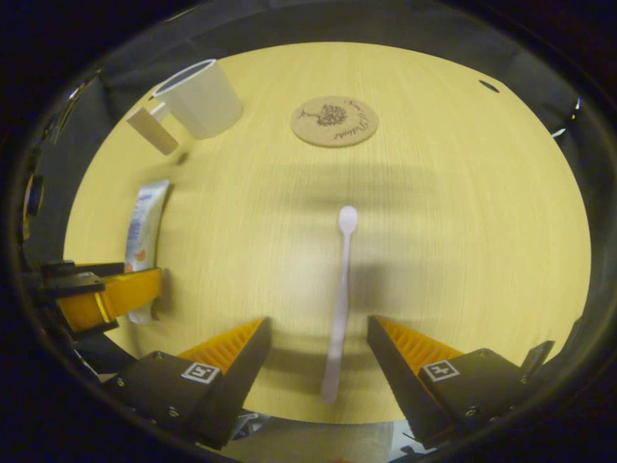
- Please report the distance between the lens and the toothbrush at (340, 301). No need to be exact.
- 146 millimetres
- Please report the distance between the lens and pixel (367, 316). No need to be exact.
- 143 millimetres
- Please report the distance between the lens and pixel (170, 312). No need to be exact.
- 171 millimetres
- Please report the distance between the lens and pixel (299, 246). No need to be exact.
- 168 millimetres
